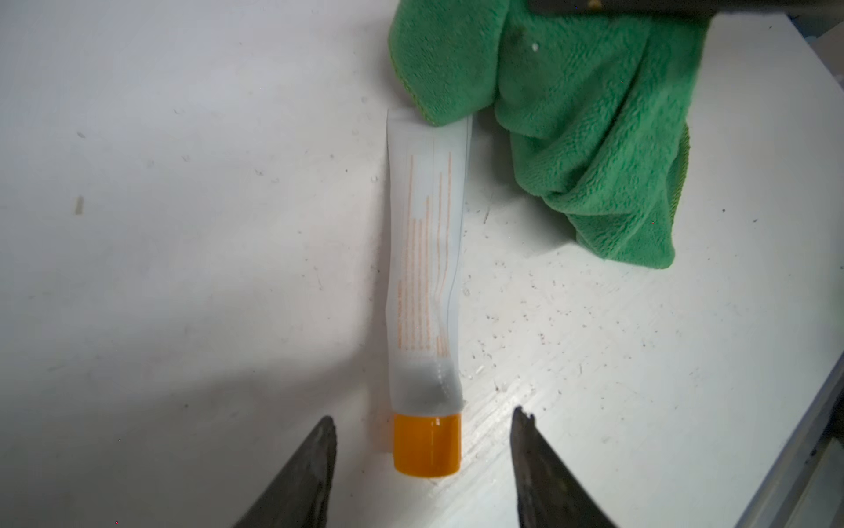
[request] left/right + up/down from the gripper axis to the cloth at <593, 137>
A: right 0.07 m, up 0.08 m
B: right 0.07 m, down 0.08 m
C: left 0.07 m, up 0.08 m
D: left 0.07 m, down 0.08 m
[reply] A
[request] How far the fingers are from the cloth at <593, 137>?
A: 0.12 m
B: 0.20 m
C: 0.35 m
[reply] A
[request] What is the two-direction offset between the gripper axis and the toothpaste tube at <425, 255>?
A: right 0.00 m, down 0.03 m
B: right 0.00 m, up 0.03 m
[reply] B
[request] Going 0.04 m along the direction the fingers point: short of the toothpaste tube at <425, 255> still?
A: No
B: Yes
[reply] B
